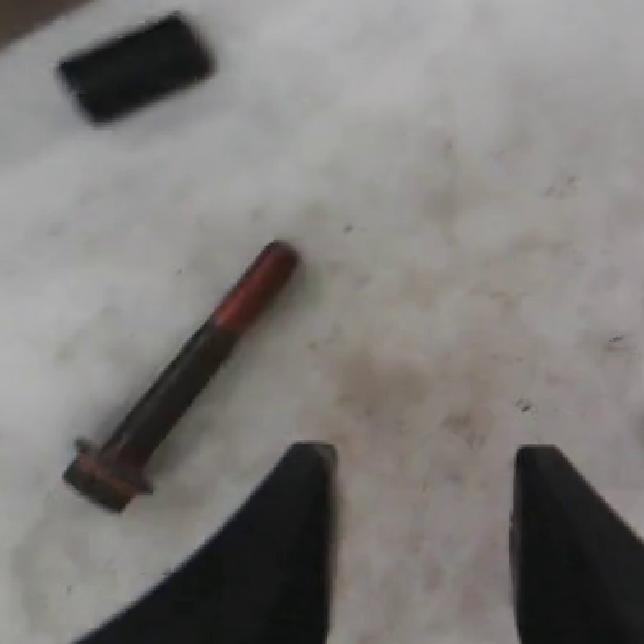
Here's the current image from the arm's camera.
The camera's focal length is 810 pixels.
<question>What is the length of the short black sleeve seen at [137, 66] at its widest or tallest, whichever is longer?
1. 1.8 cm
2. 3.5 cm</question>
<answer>2</answer>
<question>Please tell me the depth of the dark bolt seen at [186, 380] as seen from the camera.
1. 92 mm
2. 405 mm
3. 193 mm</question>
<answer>3</answer>
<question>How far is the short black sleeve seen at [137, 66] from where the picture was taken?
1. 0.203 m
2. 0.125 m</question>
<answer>1</answer>
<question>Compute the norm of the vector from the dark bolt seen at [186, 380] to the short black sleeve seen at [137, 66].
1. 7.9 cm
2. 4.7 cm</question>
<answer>1</answer>
